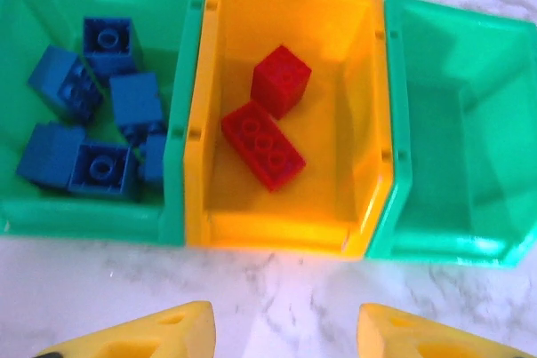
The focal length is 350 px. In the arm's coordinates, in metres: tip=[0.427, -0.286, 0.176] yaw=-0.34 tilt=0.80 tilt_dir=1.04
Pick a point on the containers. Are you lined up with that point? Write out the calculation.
Containers: at (276, 233)
Going straight down, the gripper lands at: (243, 311)
Gap right in the picture ~ 0.016 m
Gap up in the picture ~ 0.049 m
Picture right, in the arm's axes = (cos(yaw), sin(yaw)) = (cos(-0.34), sin(-0.34)) = (0.943, -0.333)
Picture up, in the arm's axes = (-sin(yaw), cos(yaw)) = (0.333, 0.943)
Move = gap right * picture right + gap up * picture up = 0.016 * (0.943, -0.333) + 0.049 * (0.333, 0.943) = (0.031, 0.041) m
Goal = tip + move = (0.427, -0.286) + (0.031, 0.041) = (0.458, -0.245) m
Length of the move = sqrt(0.031**2 + 0.041**2) = 0.051 m
Lined up (within 0.02 m)? 0.051 >= 0.02, so no
